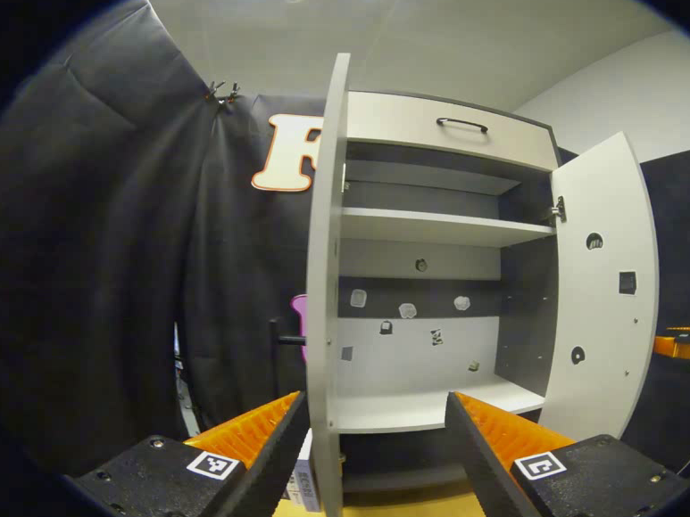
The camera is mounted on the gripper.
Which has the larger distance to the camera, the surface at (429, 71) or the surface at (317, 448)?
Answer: the surface at (429, 71)
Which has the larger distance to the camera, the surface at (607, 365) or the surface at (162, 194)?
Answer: the surface at (162, 194)
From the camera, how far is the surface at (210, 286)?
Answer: approx. 728 mm
